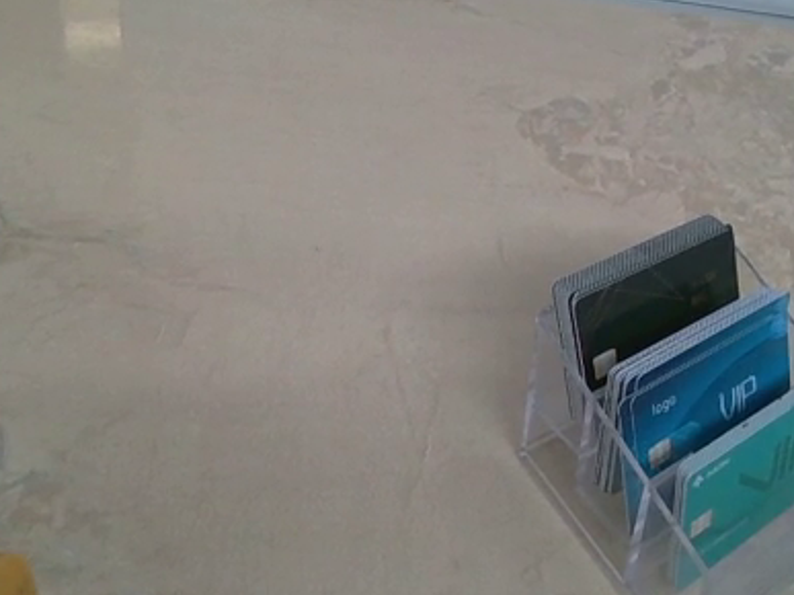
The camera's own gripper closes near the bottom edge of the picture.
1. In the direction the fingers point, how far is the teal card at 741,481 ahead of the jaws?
15.4 centimeters
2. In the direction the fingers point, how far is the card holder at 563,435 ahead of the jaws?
16.8 centimeters
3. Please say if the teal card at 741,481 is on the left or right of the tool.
right
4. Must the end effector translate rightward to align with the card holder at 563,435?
yes
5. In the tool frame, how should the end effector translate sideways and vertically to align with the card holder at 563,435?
5.0 centimeters to the right; 10.4 centimeters down
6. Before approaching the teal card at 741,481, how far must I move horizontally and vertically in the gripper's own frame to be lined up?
11.1 centimeters to the right; 11.3 centimeters down
